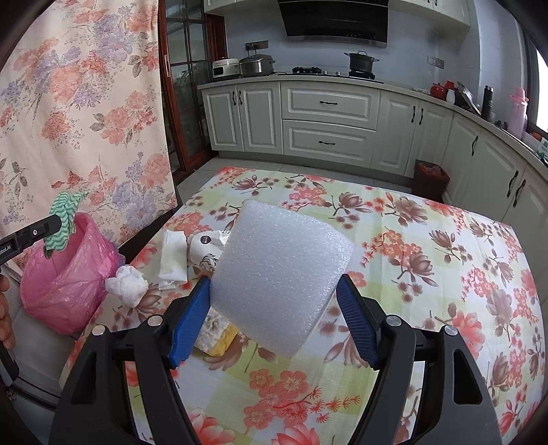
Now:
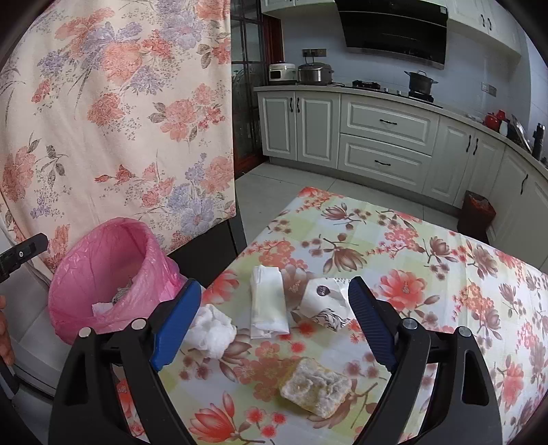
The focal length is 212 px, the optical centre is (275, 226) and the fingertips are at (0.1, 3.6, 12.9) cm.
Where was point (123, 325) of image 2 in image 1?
[69, 290]
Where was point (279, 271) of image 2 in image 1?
[184, 234]
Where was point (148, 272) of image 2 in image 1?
[86, 245]
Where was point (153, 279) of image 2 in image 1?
[91, 251]
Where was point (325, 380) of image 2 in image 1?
[206, 316]
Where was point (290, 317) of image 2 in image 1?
[191, 270]
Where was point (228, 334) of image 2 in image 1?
[137, 283]
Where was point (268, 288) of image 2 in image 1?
[172, 246]
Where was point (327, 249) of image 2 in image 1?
[230, 213]
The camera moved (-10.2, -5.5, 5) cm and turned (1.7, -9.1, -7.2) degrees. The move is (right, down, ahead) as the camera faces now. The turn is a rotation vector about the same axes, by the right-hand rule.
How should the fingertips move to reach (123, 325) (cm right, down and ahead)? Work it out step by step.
Match in image 1: (69, 290)
Lens distortion: too large to triangulate
Depth by eye: about 17.6 cm
Right of the camera: about -17.5 cm
Down from the camera: about 11.4 cm
From the fingertips = (right, down, depth) - fingertips = (-17.5, 11.4, 17.6) - (0.1, 3.6, 12.9) = (-17.6, 7.8, 4.7) cm
Between the fingers? no
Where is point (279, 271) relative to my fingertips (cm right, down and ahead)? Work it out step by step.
Match in image 1: (184, 234)
Lens distortion: too large to triangulate
Depth by eye: about 28.3 cm
Right of the camera: about 0.6 cm
Down from the camera: about 6.2 cm
From the fingertips = (right, down, depth) - fingertips = (0.6, 6.2, 28.3) - (0.1, 3.6, 12.9) = (0.5, 2.6, 15.4) cm
Between the fingers? no
